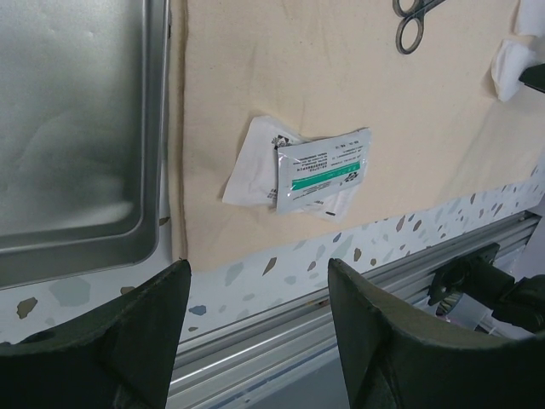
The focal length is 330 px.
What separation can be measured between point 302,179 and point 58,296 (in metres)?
0.161

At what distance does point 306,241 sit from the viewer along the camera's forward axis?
286mm

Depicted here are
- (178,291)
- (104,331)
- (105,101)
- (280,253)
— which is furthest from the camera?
(280,253)

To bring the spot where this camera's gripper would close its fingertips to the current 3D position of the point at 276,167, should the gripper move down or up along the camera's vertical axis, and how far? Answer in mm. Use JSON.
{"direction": "up", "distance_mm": 50}

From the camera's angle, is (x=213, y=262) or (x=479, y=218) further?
(x=479, y=218)

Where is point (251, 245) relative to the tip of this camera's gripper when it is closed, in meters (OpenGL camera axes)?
(-0.011, -0.004, -0.095)

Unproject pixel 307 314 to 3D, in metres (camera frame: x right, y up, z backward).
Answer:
(0.031, -0.114, -0.351)

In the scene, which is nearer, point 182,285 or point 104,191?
point 182,285

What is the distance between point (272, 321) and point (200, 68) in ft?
0.779

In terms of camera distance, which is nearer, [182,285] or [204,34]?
[182,285]

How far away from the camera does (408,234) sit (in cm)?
39.3

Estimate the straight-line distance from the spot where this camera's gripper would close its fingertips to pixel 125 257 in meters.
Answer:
0.072

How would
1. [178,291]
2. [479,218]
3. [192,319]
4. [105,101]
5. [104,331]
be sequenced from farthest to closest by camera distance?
[479,218], [192,319], [105,101], [178,291], [104,331]

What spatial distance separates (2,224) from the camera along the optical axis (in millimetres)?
150

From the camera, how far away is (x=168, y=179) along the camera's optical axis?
0.184 m

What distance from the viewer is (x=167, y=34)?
0.150 meters

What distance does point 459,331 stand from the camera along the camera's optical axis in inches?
2.72

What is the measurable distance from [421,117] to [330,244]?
141 mm

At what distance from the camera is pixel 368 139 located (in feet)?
0.859

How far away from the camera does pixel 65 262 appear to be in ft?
0.514

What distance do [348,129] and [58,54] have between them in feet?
0.601

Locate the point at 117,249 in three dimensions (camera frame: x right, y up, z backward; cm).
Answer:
(-8.4, -2.2, -17.3)

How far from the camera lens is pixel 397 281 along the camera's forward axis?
16.98 inches

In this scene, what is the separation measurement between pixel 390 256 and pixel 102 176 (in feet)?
1.062

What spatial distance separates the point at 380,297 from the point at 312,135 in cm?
15.3

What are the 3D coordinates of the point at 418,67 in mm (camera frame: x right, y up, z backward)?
(113, 112, -265)

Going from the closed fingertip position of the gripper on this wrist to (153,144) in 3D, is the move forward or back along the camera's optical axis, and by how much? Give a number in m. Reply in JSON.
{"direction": "forward", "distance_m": 0.021}
